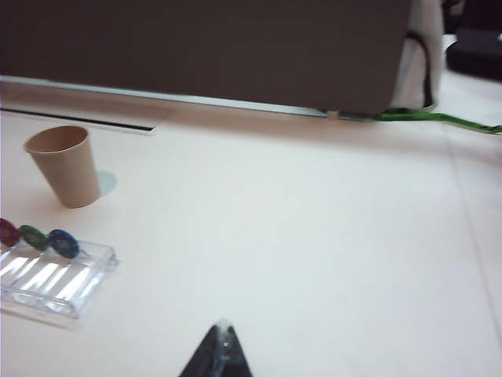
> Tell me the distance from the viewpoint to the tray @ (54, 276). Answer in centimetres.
I'd estimate 39.4cm.
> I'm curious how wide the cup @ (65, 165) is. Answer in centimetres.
6.8cm, roughly.
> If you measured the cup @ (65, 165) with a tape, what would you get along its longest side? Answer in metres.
Approximately 0.111m.
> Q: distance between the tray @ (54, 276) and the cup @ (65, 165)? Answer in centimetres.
The distance is about 13.5cm.
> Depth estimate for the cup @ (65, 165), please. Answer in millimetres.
It's about 443mm away.
